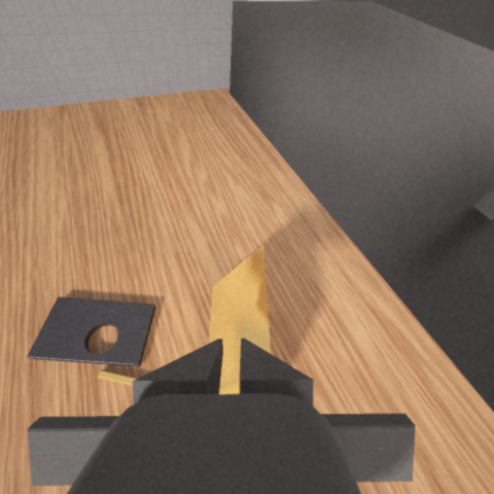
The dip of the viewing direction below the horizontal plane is 54°.
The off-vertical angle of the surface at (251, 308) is 28°.
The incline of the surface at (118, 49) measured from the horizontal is 90°.
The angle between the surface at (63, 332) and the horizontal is 0°.
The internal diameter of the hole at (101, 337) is 1.1 inches.
